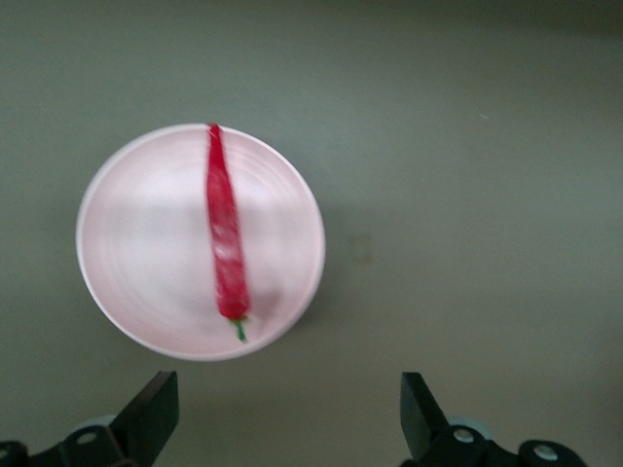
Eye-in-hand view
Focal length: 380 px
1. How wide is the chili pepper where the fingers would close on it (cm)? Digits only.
2.5
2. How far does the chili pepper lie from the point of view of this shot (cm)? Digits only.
32.5
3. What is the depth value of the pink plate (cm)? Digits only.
31.7
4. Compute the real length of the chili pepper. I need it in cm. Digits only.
18.2
